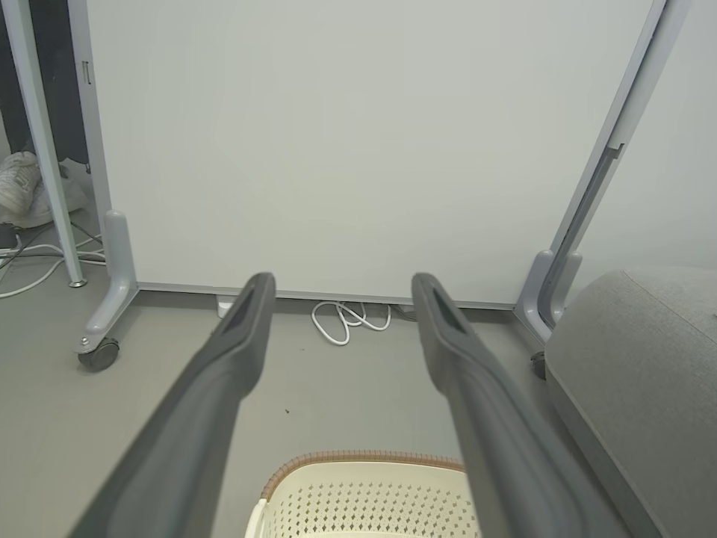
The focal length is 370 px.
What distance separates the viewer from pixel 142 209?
727 mm

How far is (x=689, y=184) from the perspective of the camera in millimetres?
812

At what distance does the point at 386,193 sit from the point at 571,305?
1.363ft

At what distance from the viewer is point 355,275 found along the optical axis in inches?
33.87

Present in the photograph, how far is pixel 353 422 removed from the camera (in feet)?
2.208

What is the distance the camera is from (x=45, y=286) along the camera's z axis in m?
0.877

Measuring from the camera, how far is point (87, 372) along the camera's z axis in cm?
68.0

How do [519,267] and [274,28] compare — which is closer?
[274,28]

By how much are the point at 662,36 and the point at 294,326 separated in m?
0.961

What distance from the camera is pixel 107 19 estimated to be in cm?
55.7

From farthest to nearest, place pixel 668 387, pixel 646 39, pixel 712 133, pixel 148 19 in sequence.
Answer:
1. pixel 712 133
2. pixel 646 39
3. pixel 148 19
4. pixel 668 387

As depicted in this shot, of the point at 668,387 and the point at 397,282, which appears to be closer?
the point at 668,387

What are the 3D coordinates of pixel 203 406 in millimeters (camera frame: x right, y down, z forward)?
(-28, 25, 67)

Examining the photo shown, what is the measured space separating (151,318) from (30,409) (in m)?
0.277

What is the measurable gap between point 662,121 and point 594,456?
677 millimetres

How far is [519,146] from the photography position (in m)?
0.738

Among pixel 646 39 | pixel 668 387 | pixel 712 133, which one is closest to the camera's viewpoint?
pixel 668 387

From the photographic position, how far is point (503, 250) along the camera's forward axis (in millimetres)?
870

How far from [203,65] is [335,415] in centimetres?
66.5

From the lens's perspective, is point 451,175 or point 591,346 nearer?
point 591,346

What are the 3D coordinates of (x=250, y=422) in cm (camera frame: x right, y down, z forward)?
(-18.8, 26.8, 64.1)

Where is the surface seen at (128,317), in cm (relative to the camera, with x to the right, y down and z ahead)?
(-52.0, 11.1, 81.9)

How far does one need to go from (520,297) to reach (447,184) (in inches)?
15.38
